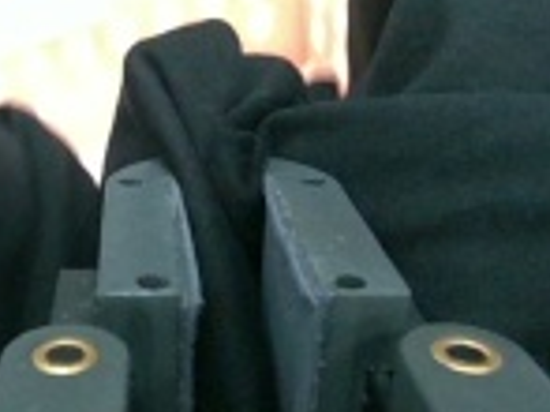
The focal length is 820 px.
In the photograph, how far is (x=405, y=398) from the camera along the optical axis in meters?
0.071

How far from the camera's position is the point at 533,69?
11.1 centimetres

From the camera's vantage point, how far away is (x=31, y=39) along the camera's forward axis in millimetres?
240

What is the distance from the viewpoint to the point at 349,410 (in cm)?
8.0

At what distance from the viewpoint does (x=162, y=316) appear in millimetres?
76

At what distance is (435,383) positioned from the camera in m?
0.070

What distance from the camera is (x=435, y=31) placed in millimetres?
121

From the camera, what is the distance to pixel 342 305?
0.077 meters

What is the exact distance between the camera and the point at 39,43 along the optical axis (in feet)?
0.791
